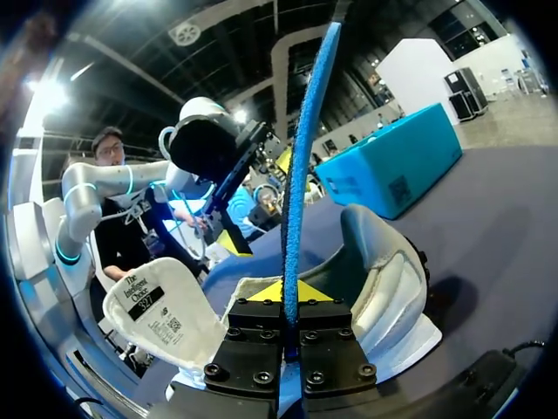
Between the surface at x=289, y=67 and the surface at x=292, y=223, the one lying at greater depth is the surface at x=289, y=67.
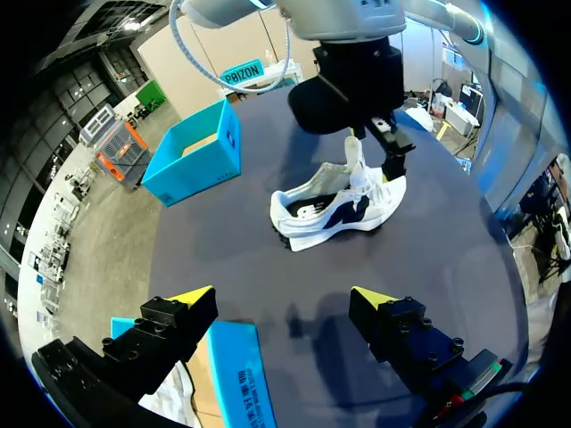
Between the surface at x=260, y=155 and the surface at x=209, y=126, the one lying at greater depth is the surface at x=209, y=126.
